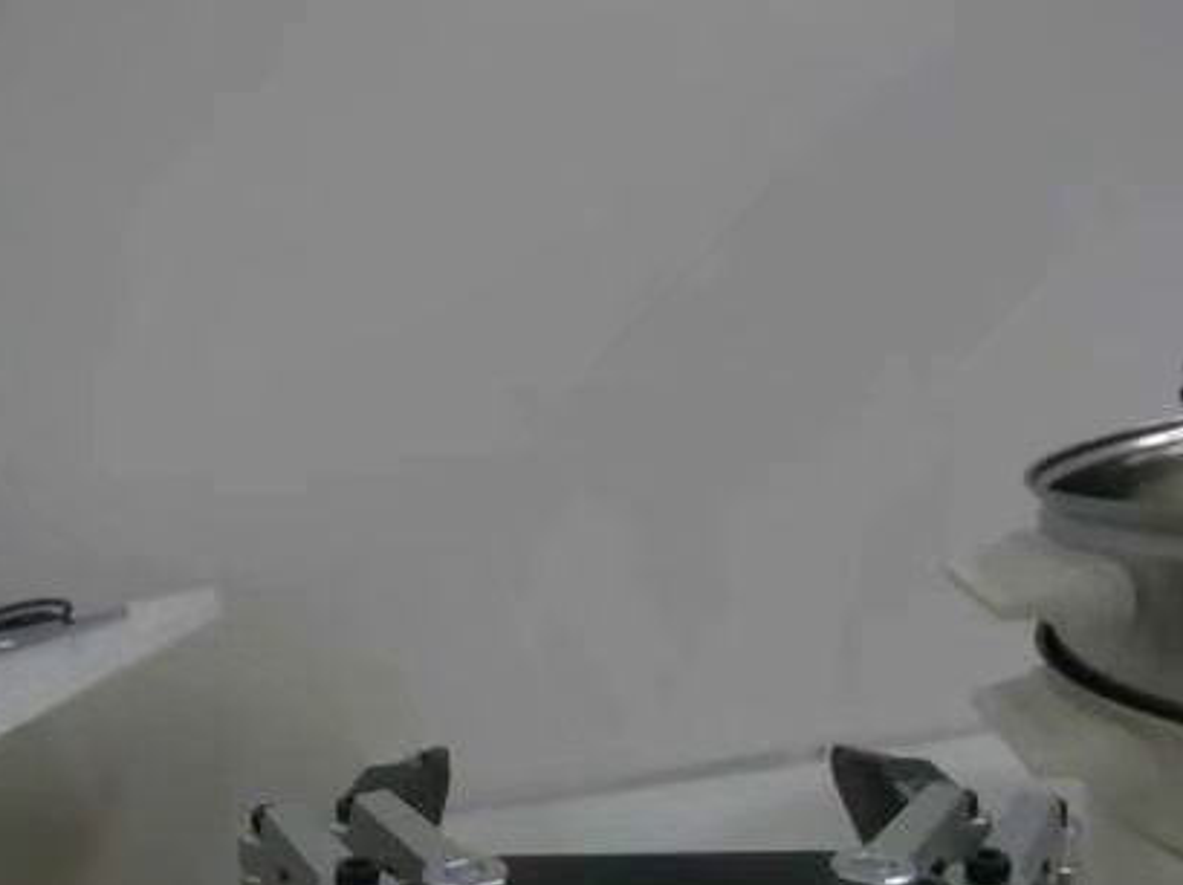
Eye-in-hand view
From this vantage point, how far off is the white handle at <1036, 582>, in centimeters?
34.4 centimeters

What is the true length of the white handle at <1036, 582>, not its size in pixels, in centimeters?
6.3 centimeters

